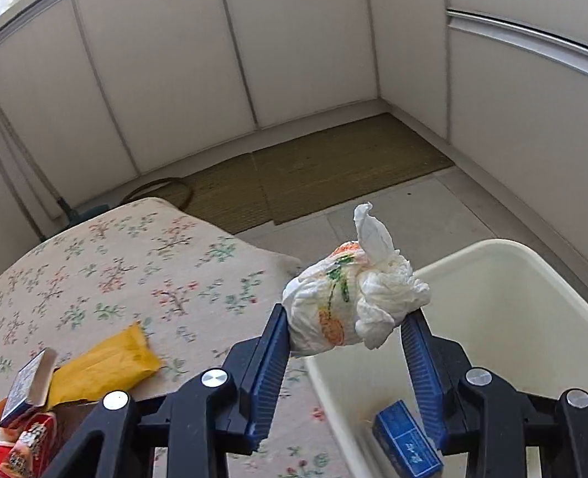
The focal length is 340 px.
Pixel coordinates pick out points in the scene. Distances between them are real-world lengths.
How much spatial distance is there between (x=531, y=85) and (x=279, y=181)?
0.64 meters

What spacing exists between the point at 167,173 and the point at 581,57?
1.03m

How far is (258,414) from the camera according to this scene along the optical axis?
0.07 meters

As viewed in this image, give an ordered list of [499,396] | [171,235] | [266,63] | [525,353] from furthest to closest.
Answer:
1. [266,63]
2. [171,235]
3. [525,353]
4. [499,396]

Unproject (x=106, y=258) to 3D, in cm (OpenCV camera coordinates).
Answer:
(-23.8, 2.5, 38.4)

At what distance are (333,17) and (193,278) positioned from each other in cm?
80.1

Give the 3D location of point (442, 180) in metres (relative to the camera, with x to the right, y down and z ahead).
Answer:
(0.344, -0.138, 0.736)

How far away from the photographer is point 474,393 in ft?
0.21

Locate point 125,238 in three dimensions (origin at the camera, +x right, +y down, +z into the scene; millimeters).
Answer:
(-219, 0, 404)

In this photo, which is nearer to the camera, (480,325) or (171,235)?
(480,325)

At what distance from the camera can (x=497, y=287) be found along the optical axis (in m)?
0.27

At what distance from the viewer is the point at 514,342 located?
0.945ft

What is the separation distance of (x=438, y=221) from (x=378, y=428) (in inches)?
17.17

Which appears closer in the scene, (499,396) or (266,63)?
(499,396)

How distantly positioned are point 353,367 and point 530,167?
17.34 inches

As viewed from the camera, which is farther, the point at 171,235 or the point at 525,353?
the point at 171,235

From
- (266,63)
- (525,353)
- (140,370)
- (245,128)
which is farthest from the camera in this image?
(245,128)

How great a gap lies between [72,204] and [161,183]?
1.048 ft

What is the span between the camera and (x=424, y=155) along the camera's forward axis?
2.702ft

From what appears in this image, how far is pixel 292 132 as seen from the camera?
39.53 inches

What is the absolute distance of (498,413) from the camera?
5.5 cm

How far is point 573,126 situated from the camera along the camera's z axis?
328 millimetres

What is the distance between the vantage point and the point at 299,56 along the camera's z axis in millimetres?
839
